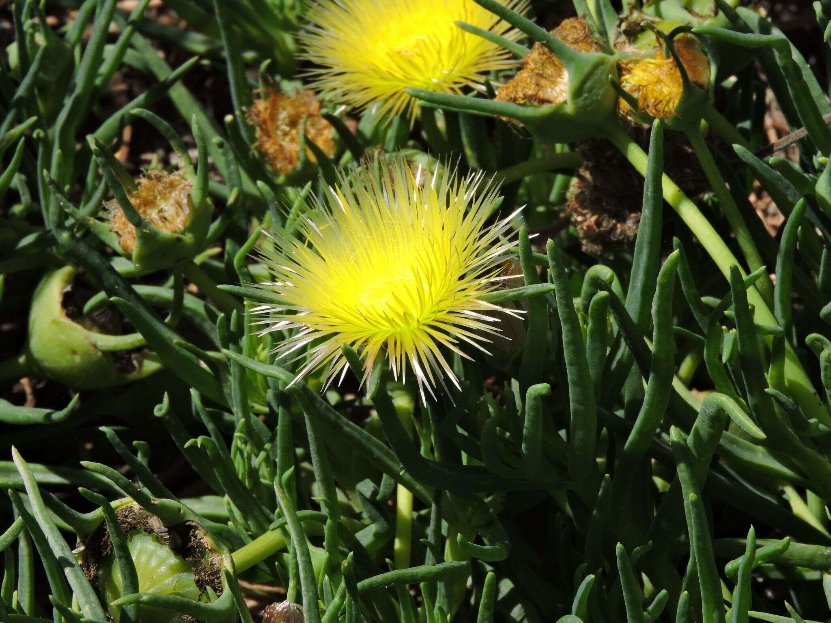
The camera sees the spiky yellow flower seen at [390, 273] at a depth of 20.0 centimeters.
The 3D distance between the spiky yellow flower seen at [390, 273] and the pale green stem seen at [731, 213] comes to 6.0 centimeters.
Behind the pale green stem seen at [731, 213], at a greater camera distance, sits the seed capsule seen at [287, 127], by 4.6 centimeters.
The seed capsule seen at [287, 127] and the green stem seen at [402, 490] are 8.3 centimeters apart.
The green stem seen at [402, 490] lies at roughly 21.9 centimeters from the camera.
